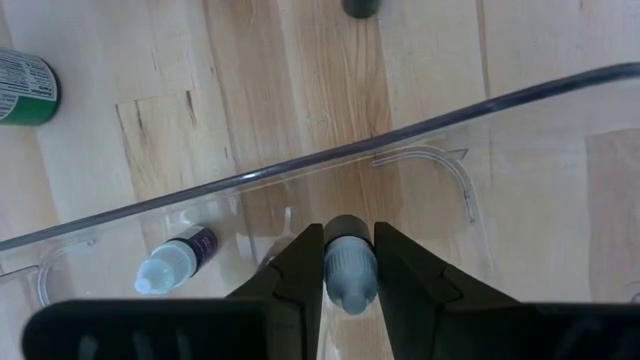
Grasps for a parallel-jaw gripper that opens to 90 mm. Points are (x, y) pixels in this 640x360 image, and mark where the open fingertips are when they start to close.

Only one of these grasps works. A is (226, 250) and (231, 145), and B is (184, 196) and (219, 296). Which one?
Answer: B

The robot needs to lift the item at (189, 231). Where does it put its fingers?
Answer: [[162, 216], [218, 283]]

